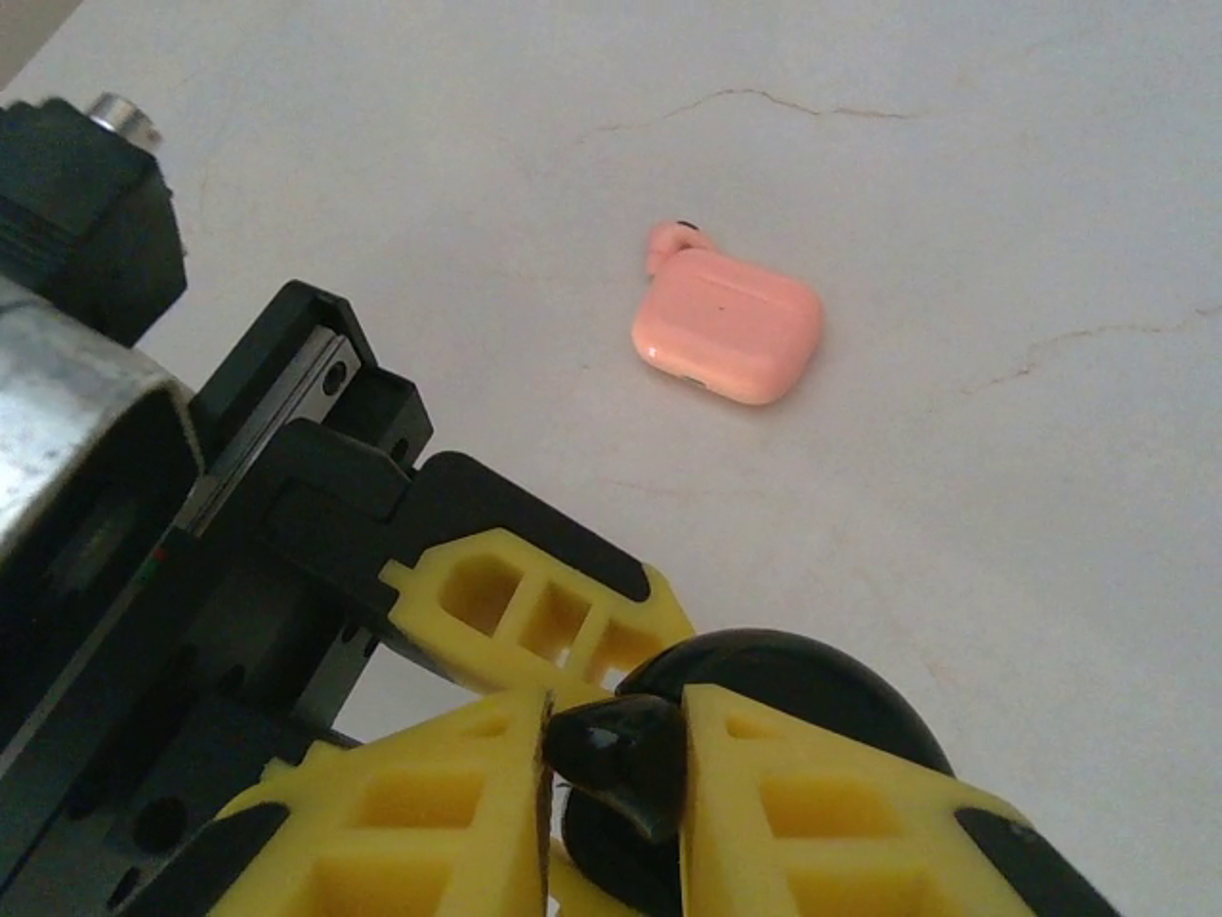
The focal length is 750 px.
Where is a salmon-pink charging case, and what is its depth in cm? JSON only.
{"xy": [722, 323], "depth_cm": 24.2}
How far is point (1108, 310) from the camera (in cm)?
23.2
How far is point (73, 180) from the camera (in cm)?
5.4
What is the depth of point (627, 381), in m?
0.267
